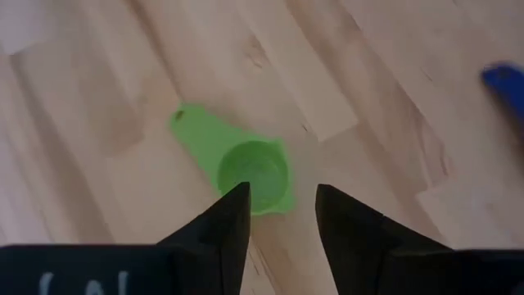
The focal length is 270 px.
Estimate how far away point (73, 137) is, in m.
0.253
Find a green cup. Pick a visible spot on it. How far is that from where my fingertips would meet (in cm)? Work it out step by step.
Where the fingertips would meet: at (288, 196), depth ≈ 11.0 cm
Green cup: at (239, 156), depth ≈ 22.3 cm
Ahead = object depth - fingertip depth = 22.3 - 11.0 = 11.3 cm
Right of the fingertips ≈ -3.1 cm
Down from the fingertips ≈ -1.3 cm
Total distance = √(ahead² + right² + down²) = √(11.3² + (-3.1)² + (-1.3)²) = 11.8 cm
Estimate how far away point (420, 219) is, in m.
0.224
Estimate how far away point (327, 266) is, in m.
0.221
